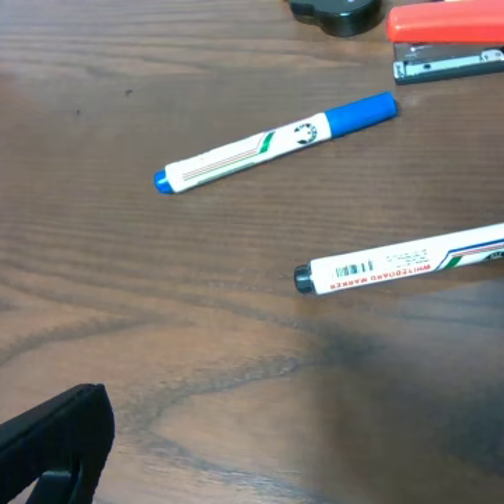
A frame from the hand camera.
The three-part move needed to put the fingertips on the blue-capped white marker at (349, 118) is 1.5 centimeters right, 3.4 centimeters up and 18.3 centimeters forward.
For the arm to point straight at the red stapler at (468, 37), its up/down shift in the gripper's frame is 7.4 centimeters up.
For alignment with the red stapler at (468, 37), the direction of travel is right.
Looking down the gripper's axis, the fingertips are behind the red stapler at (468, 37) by 19.6 centimeters.
